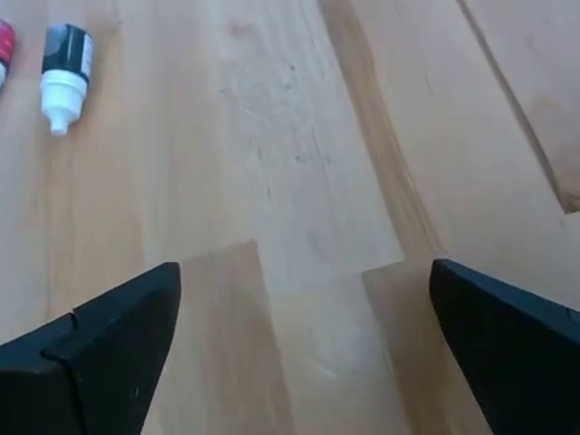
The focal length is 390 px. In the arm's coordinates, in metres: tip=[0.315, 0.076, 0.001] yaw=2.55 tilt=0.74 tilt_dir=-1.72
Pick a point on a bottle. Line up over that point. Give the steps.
Bottle: pixel (67, 65)
Where the gripper would land: (326, 287)
Gap right in the image ≈ -0.102 m
Gap up in the image ≈ 0.095 m
Image right, in the arm's axes = (cos(yaw), sin(yaw)) = (cos(2.55), sin(2.55)) = (-0.830, 0.558)
Image up, in the arm's axes = (-sin(yaw), cos(yaw)) = (-0.558, -0.830)
Move = gap right × image right + gap up × image up = -0.102 × (-0.830, 0.558) + 0.095 × (-0.558, -0.830) = (0.032, -0.136) m
Goal = tip + move = (0.315, 0.076) + (0.032, -0.136) = (0.347, -0.060) m
Length of the move = √(0.032² + (-0.136)²) = 0.140 m
Lined up before moving (within 0.02 m)? 0.140 ≥ 0.02, so no
